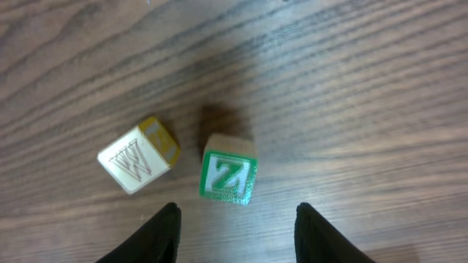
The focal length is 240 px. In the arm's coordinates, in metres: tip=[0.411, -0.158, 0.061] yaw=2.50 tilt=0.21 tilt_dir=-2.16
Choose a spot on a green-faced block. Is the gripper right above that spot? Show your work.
Green-faced block: at (229, 154)
Going straight down, the gripper lands at: (233, 176)
Gap right in the image ≈ -0.002 m
Gap up in the image ≈ 0.013 m
Image right, in the arm's axes = (cos(yaw), sin(yaw)) = (cos(2.50), sin(2.50)) = (-0.801, 0.598)
Image up, in the arm's axes = (-sin(yaw), cos(yaw)) = (-0.598, -0.801)
Move = gap right · image right + gap up · image up = -0.002 · (-0.801, 0.598) + 0.013 · (-0.598, -0.801) = (-0.006, -0.012) m
Goal = tip + move = (0.411, -0.158) + (-0.006, -0.012) = (0.405, -0.170) m
Distance to move = √((-0.006)² + (-0.012)²) = 0.013 m
Lined up (within 0.02 m)? 0.013 < 0.02, so yes
